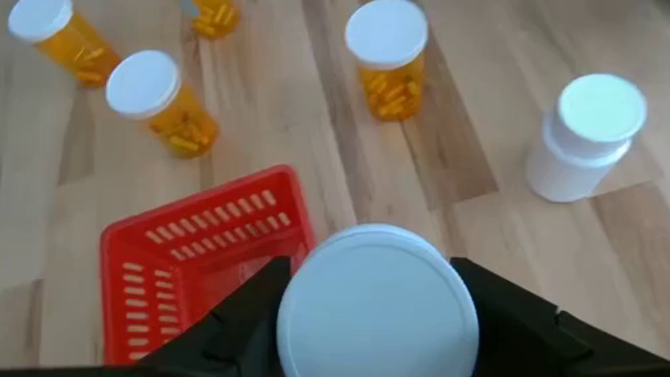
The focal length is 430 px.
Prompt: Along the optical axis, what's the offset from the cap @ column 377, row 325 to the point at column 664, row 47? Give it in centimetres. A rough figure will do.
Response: 19 cm

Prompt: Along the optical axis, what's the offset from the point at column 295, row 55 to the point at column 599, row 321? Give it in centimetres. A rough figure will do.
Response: -11 cm

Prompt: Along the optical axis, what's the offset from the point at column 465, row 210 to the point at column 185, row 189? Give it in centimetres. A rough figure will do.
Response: 4 cm

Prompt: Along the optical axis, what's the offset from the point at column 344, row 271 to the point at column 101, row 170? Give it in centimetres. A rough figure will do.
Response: 24 cm

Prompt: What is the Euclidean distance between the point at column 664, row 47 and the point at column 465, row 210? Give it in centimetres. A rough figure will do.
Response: 17 cm

